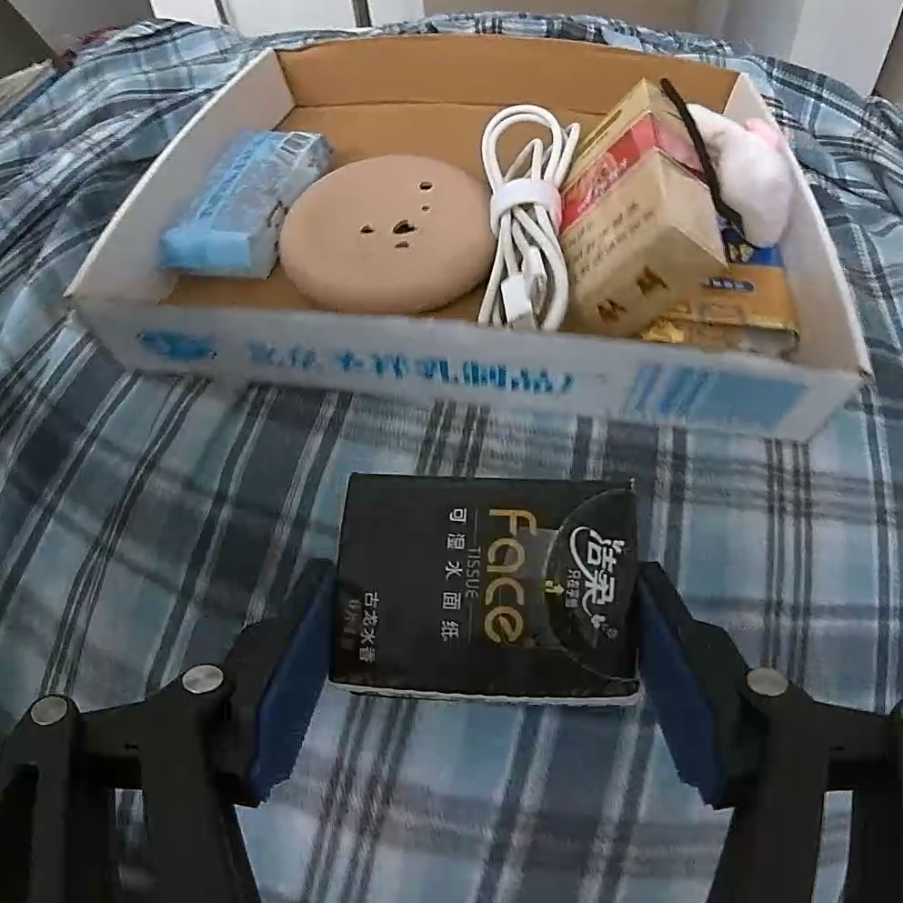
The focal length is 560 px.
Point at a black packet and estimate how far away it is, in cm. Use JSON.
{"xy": [472, 588], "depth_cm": 10.8}
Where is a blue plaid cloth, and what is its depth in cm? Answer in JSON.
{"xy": [83, 526], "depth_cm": 14.9}
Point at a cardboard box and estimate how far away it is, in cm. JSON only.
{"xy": [426, 95], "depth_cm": 24.6}
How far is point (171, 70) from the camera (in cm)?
29.3
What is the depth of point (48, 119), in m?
0.254
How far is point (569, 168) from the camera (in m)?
0.187
